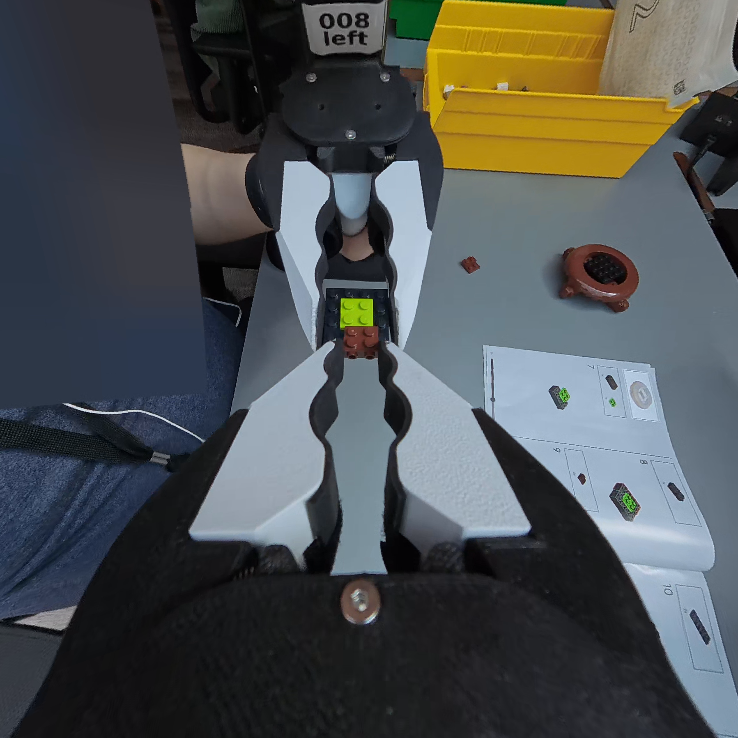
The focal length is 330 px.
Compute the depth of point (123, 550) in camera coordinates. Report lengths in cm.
Its depth is about 6.0 cm.

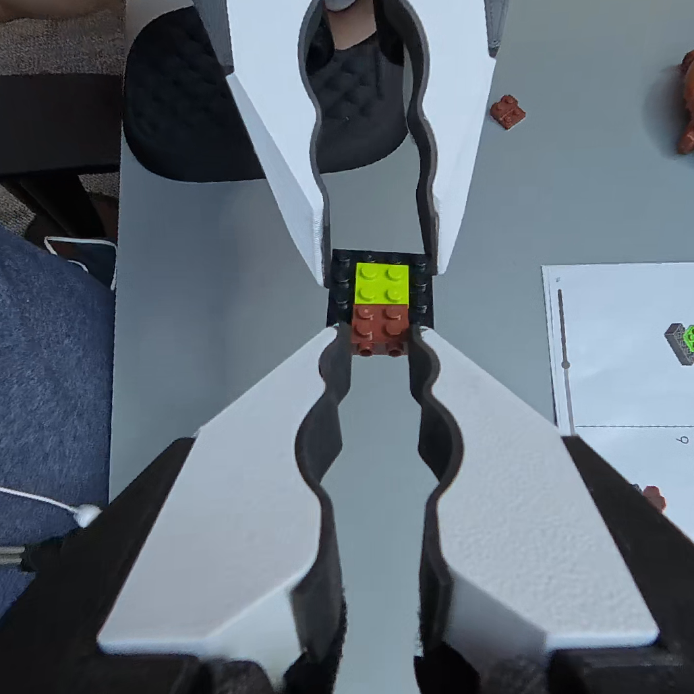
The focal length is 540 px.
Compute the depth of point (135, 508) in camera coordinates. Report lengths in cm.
Its depth is about 8.3 cm.

